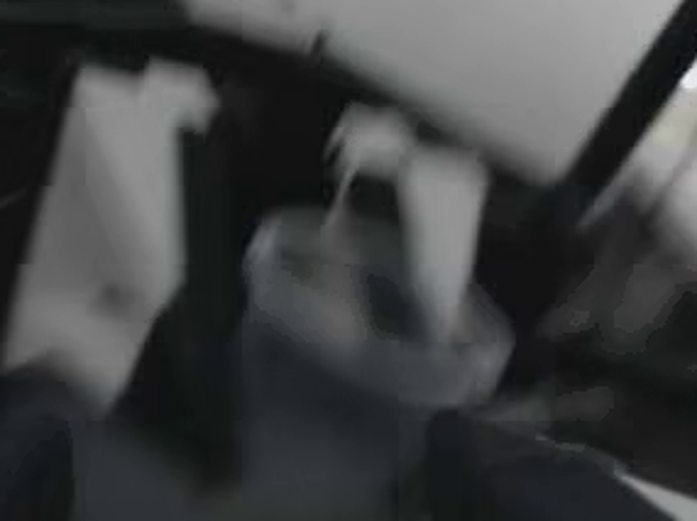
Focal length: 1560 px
the spot at pixel x=619, y=363 distance from viewpoint - 80.7 centimeters
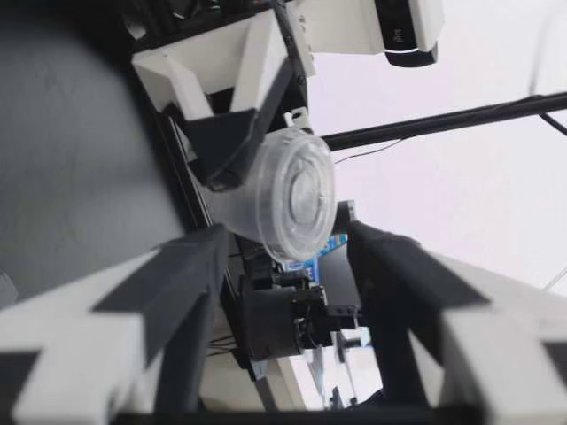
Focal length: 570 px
the spot at pixel x=488, y=64 distance from viewpoint - 112.0 centimeters
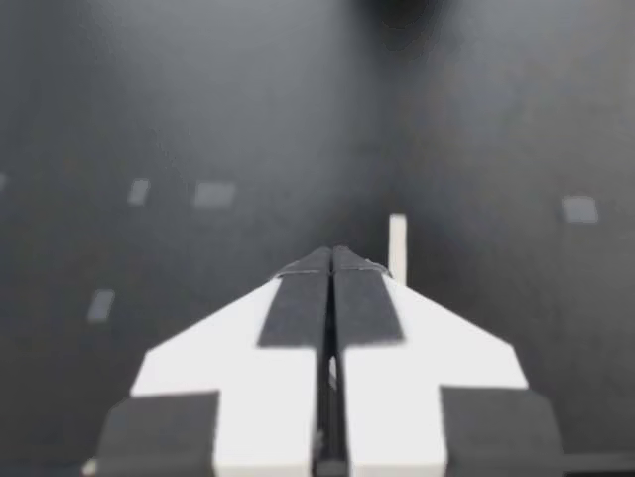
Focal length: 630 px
the spot at pixel x=60, y=127 distance from viewpoint - 40.4 centimeters
